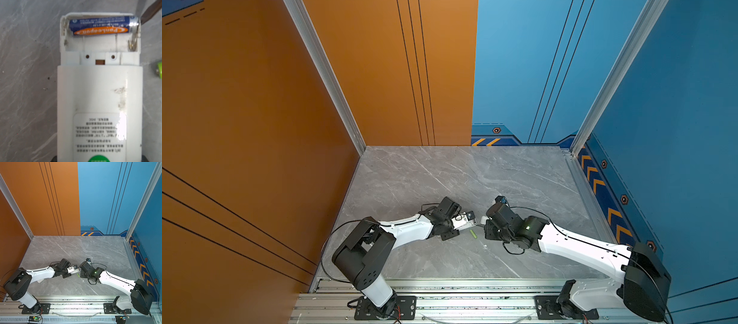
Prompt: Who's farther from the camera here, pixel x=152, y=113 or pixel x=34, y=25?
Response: Pixel x=34, y=25

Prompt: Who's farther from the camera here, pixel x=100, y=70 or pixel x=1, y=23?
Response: Pixel x=1, y=23

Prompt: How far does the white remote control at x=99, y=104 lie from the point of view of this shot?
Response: 78mm

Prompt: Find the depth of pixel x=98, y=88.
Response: 79mm

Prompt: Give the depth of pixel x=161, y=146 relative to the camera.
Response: 84mm

